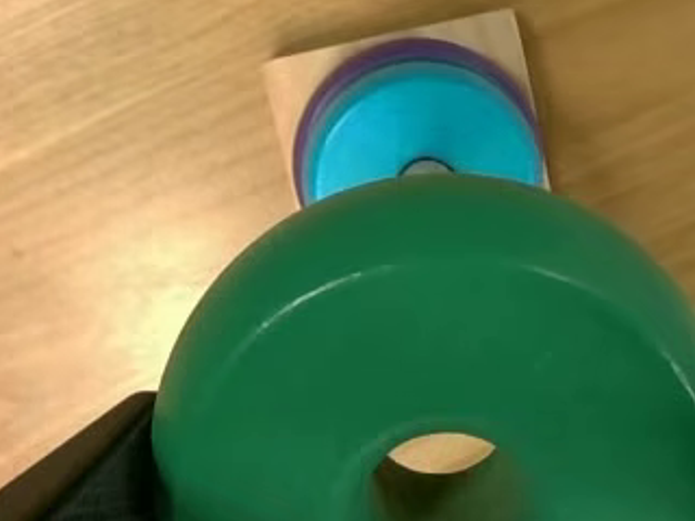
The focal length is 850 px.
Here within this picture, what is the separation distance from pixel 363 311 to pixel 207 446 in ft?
0.06

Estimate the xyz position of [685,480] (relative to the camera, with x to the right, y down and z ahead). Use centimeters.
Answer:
(3.1, 2.0, 7.8)

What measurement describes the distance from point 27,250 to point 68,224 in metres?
0.02

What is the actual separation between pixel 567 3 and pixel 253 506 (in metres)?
0.24

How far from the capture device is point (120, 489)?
74 millimetres

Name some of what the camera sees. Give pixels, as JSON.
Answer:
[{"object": "peg", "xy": [424, 168]}, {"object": "dark green ring", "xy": [448, 268]}]

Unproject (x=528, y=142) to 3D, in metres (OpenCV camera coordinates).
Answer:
(0.051, -0.033, 0.233)

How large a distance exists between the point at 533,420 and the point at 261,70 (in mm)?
231

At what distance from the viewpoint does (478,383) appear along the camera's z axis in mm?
77

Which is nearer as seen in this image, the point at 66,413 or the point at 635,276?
the point at 635,276

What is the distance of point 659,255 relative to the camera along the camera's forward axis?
0.30m

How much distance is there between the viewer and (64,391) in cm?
32.0

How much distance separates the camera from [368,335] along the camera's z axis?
0.251 ft

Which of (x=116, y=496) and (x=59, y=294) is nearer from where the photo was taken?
(x=116, y=496)

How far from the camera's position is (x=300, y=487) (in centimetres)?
8.1

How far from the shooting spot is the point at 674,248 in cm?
30.2

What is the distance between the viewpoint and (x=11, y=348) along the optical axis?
0.32 meters

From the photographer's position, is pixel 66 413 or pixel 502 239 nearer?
pixel 502 239
